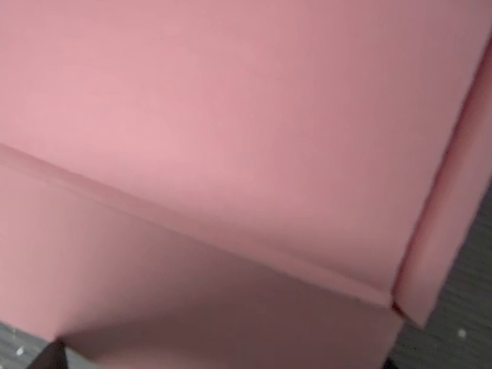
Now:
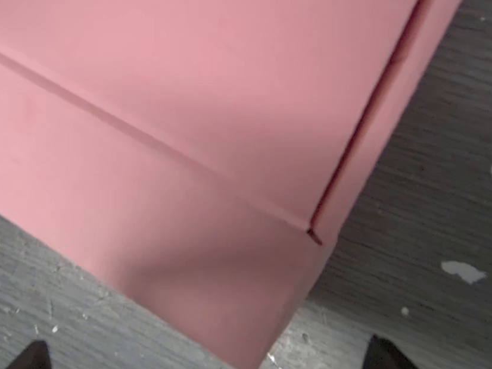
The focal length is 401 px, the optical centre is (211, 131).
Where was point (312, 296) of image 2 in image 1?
hidden
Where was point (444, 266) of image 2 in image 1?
out of view
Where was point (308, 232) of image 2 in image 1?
moved
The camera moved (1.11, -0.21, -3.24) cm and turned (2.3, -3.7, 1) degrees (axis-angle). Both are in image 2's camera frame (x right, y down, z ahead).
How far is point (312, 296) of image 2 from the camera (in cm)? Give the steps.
Same point in image 1: hidden, so can't triangulate
Depth ≈ 14.2 cm
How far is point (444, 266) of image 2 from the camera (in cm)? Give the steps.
Same point in image 1: out of view, so can't triangulate
Depth ≈ 13.2 cm
